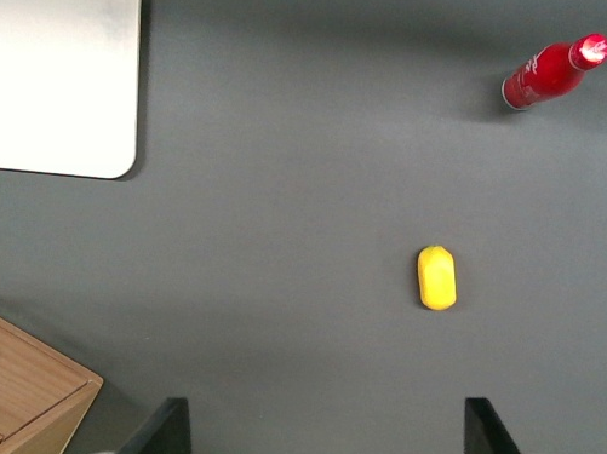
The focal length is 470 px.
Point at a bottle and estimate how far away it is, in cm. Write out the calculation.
Pixel: (554, 73)
Edge pixels: (542, 51), (571, 90)
Apparent span = sqrt((571 - 542)**2 + (90 - 51)**2) = 49 px
Physical span ~ 4.9 cm
Depth = focal length * physical span / apparent span = 470 * 4.9 / 49 = 47.0 cm
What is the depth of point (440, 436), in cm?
64.4
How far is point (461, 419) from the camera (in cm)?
64.1
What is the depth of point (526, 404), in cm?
63.7
